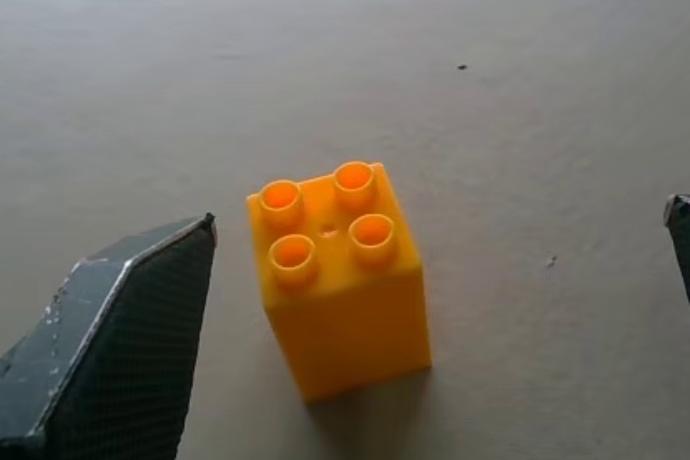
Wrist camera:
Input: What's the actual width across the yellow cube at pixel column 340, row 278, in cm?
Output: 3.1cm
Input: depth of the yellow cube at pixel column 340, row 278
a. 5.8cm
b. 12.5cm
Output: b
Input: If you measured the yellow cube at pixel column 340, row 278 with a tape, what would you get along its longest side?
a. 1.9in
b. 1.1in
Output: a
